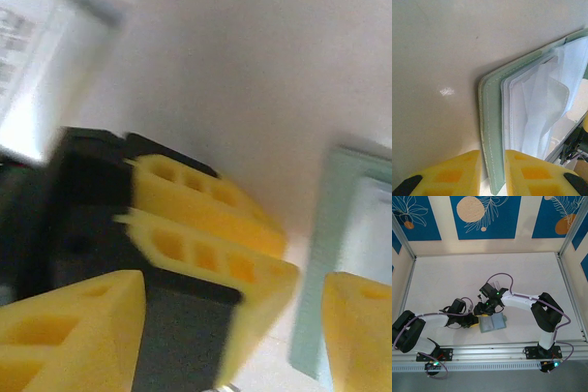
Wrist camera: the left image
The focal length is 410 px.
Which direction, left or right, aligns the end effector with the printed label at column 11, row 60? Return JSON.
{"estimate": "left"}
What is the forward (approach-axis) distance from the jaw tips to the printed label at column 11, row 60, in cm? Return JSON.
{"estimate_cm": 0.6}
